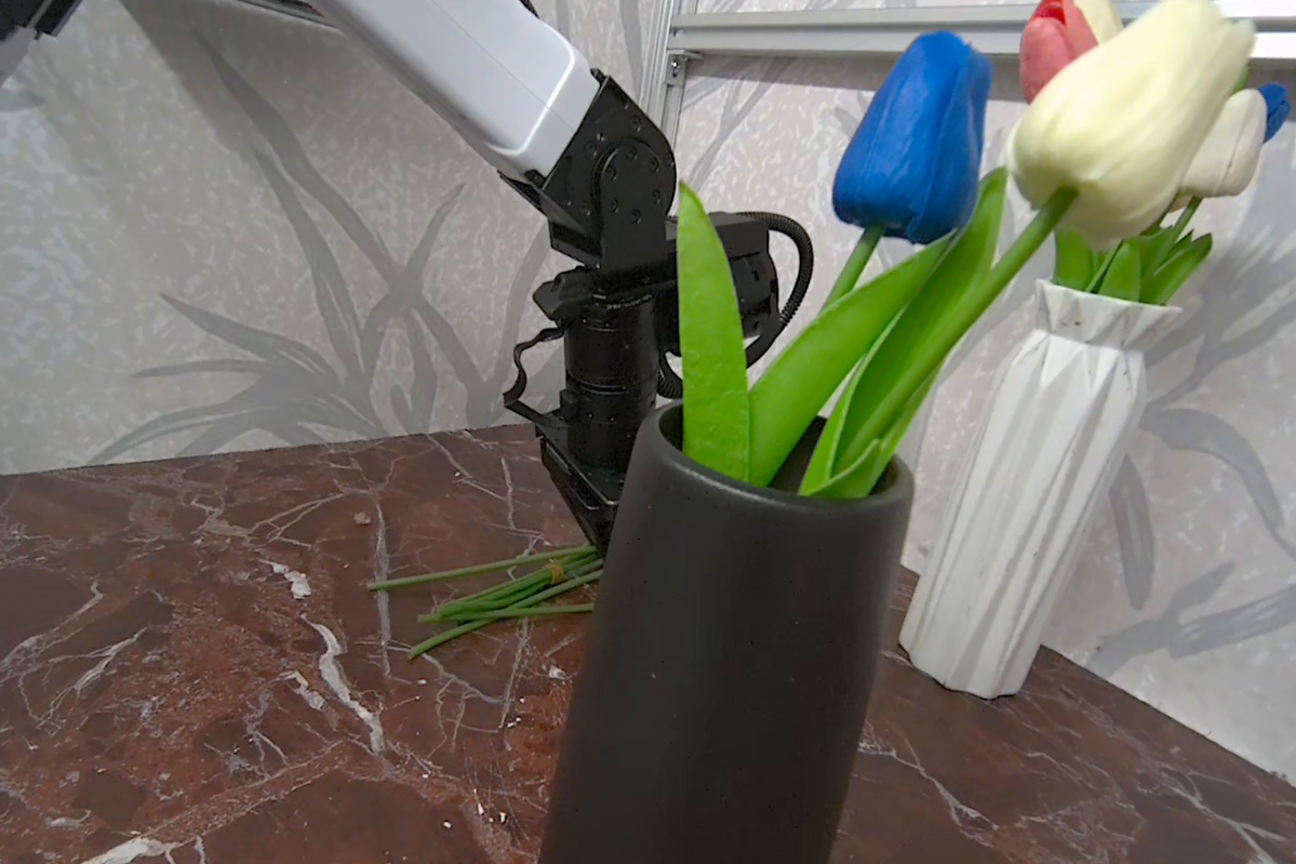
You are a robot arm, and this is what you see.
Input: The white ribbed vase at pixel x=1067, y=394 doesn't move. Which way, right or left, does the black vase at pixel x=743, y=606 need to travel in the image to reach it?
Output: right
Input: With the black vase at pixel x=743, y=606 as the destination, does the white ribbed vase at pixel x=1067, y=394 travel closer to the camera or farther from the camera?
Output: closer
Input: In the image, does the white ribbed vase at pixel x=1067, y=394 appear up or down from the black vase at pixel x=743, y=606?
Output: up
